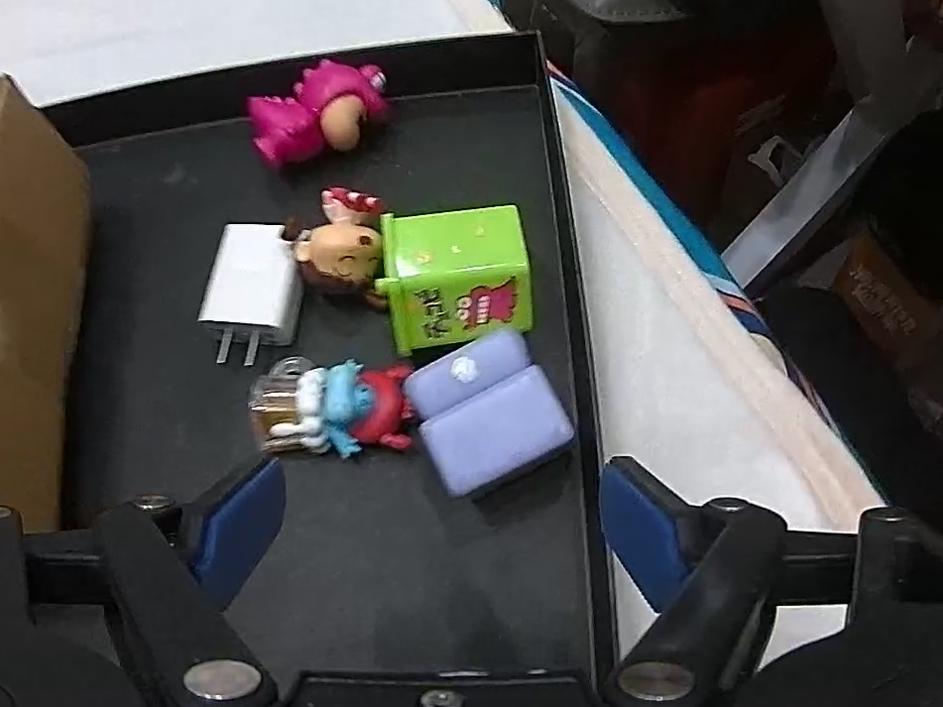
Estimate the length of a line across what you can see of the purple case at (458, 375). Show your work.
Real size ≈ 4.2 cm
Endpoints: (411, 401), (524, 340)
Apparent size = √((524 - 411)² + (401 - 340)²) = 128 px
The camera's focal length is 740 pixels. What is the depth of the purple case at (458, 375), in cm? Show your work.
Depth = focal length × real size / apparent size = 740 × 4.2 / 128 = 24.3 cm
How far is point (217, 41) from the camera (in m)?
0.419
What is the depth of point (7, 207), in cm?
25.4
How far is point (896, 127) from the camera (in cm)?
52.2
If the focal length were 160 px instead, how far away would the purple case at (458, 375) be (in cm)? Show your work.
Depth = focal length × real size / apparent size = 160 × 4.2 / 128 = 5.2 cm
